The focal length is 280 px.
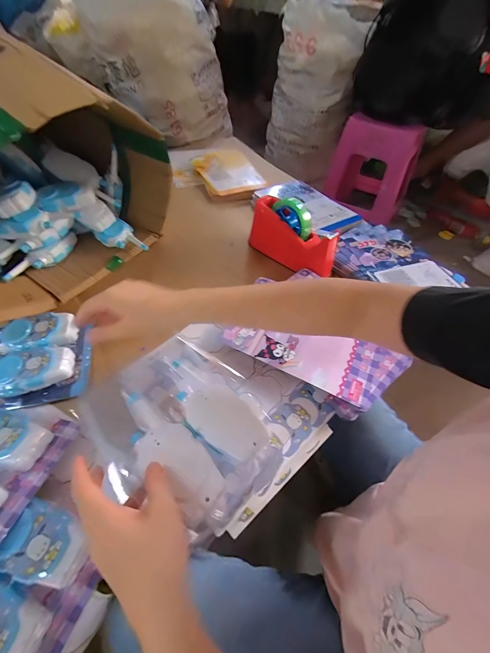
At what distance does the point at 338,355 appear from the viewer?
449 millimetres

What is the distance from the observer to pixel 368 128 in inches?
39.61

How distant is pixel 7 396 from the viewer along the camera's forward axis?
0.402m

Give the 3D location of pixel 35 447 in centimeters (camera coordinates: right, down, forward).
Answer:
(-26.0, 15.0, 34.3)

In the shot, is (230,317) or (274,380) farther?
(274,380)

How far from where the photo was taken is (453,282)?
56.9cm

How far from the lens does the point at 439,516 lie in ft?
0.624

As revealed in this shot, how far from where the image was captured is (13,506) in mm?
308

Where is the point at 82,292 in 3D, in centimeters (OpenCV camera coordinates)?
(-32.1, -6.6, 54.7)

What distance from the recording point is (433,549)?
7.22 inches

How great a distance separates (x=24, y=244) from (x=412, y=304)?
2.140 feet

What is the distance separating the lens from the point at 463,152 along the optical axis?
1147 mm

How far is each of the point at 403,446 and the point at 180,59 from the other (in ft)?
3.793

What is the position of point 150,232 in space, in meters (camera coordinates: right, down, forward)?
(-0.218, -0.215, 0.635)

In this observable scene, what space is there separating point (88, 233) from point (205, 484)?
0.599 m

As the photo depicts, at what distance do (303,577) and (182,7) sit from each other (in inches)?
50.87

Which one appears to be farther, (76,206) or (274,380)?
(76,206)

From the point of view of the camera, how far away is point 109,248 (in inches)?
23.61

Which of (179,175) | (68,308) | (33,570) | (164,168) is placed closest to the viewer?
(33,570)

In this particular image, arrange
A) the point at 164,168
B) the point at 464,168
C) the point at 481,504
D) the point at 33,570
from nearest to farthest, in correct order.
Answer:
the point at 481,504 → the point at 33,570 → the point at 164,168 → the point at 464,168

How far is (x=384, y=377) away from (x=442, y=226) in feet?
4.540

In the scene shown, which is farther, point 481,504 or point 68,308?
point 68,308

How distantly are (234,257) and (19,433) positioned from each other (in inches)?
19.68
